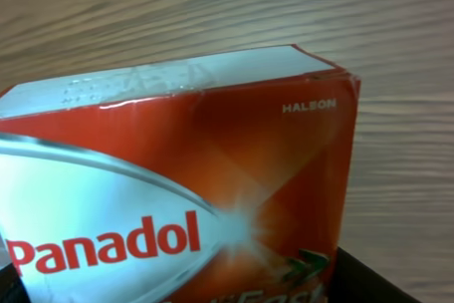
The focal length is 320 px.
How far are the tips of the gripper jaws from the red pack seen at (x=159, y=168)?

My estimate: 0.044 metres.

